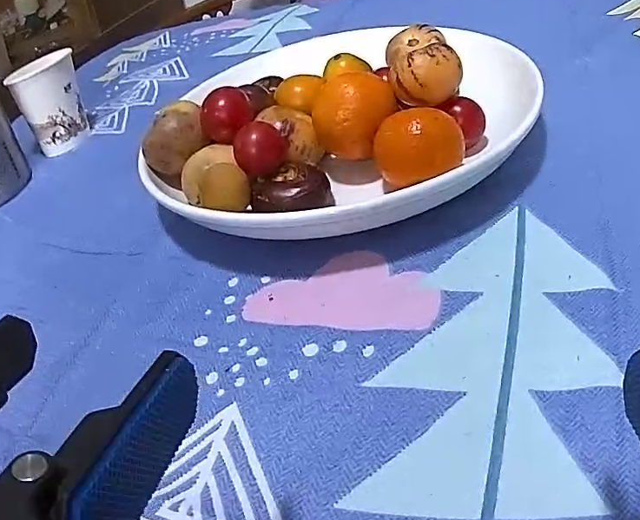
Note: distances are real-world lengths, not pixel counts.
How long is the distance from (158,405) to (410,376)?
0.408 ft

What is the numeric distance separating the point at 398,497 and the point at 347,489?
18mm

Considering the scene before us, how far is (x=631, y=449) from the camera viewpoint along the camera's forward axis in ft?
0.494

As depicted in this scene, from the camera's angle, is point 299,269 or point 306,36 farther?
point 306,36

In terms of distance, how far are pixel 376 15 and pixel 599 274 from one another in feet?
1.363

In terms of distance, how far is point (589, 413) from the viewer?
0.547 ft

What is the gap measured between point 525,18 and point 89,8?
1.088 meters

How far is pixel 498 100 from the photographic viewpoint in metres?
0.315

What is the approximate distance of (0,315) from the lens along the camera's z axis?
0.295m

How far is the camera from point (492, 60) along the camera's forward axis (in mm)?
335

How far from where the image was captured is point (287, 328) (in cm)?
23.7

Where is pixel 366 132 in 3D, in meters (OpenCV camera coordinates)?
(0.023, -0.065, 0.267)

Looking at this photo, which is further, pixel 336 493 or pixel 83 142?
pixel 83 142

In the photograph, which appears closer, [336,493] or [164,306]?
[336,493]

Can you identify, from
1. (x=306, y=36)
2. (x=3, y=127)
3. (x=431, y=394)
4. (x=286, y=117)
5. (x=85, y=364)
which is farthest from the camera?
(x=306, y=36)

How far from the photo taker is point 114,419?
8.9cm

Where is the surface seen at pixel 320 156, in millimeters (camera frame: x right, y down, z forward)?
(-1, -57, 294)

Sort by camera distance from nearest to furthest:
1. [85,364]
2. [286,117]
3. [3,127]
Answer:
[85,364] → [286,117] → [3,127]

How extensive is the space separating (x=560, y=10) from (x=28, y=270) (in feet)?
1.718

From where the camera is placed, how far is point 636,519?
0.436 feet

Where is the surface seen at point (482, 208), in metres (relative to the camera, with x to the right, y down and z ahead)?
(0.083, -0.026, 0.266)

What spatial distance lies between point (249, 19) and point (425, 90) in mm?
448

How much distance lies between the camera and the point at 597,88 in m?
0.330
